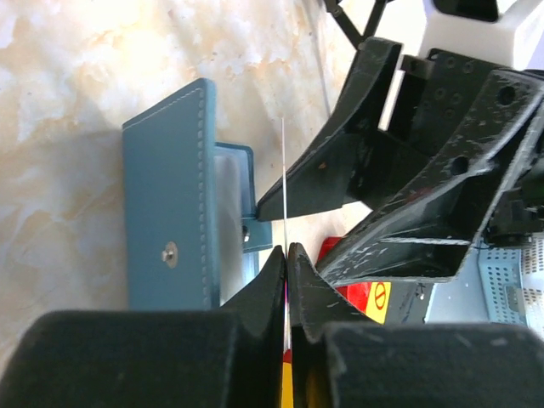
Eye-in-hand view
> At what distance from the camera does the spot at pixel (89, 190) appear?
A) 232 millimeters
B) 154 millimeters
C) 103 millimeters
B)
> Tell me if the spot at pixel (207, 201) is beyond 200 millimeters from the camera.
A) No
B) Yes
A)
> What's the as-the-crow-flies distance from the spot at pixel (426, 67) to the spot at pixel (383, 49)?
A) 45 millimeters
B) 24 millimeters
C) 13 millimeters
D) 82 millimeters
B)
